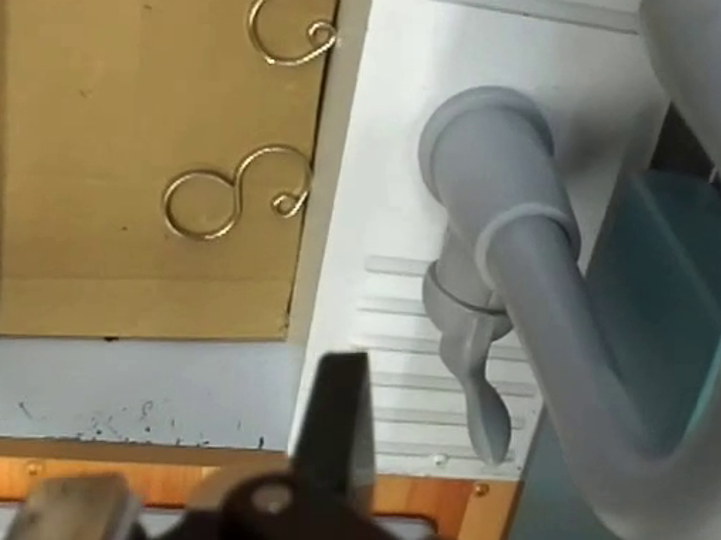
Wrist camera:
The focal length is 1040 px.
viewer distance to the spot at pixel (483, 237): 0.324 metres.
line length the spot at pixel (521, 457) to the spot at pixel (494, 281): 0.186 metres.
the spot at pixel (24, 330) observed depth: 0.517 metres.
3D dist the spot at pixel (24, 330) to the spot at pixel (256, 468): 0.136 metres.
